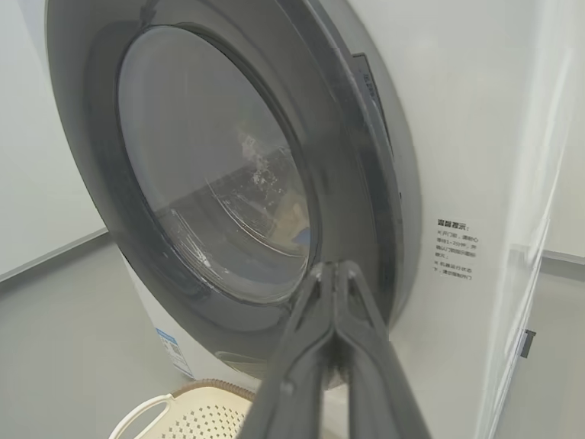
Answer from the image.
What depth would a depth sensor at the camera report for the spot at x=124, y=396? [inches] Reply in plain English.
30.7 in.
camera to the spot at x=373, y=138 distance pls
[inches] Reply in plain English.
8.5 in from the camera.
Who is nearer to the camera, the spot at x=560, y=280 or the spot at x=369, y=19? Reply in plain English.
The spot at x=369, y=19 is nearer the lens.
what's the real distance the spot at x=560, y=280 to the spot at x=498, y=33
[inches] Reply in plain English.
About 35.7 in.
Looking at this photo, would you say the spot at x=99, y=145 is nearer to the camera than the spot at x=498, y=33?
No.
